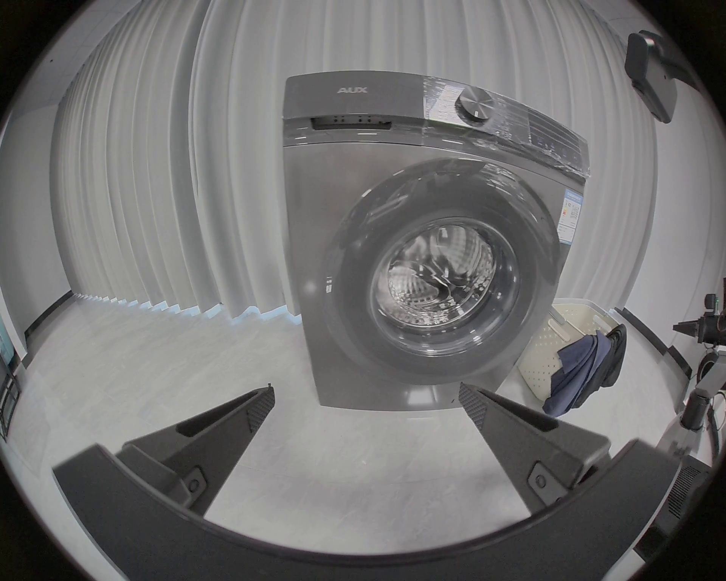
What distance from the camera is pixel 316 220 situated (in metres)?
0.31

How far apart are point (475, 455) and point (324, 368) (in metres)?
0.55

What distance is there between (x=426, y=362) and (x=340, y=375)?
0.747 ft

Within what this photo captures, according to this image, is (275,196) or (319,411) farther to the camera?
(275,196)

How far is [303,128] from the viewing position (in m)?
0.24

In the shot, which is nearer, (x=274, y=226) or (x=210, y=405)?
(x=210, y=405)

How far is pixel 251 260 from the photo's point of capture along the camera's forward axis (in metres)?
0.90

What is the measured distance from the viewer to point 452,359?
1.422 ft

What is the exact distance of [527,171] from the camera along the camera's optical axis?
0.799 feet

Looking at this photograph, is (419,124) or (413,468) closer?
(419,124)

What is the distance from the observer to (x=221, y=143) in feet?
2.12

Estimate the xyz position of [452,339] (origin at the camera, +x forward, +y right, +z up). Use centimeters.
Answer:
(44.4, 21.5, -12.1)

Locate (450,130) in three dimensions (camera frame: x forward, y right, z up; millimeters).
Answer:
(227, 130, 237)

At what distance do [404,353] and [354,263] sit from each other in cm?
25.0

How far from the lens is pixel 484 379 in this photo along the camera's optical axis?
50.0 cm

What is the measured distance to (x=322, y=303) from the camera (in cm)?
35.5

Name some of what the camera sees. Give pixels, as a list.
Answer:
- cream laundry basket (556, 337)

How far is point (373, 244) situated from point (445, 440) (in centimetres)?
62.7
